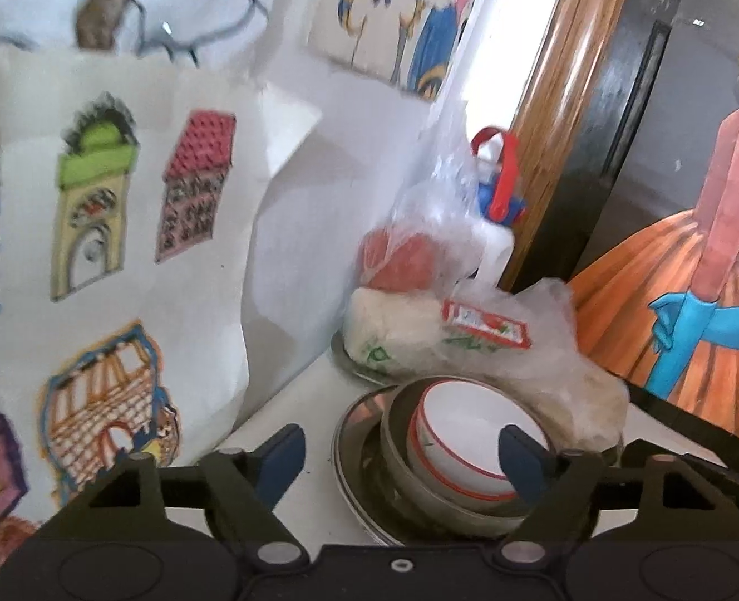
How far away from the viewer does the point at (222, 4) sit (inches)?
about 4.7 in
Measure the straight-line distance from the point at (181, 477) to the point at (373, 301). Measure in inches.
about 11.0 in
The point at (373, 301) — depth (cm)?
about 35.7 cm
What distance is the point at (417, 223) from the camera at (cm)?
about 37.2 cm
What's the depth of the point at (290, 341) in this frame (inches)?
about 12.8 in
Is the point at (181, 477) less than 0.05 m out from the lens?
no
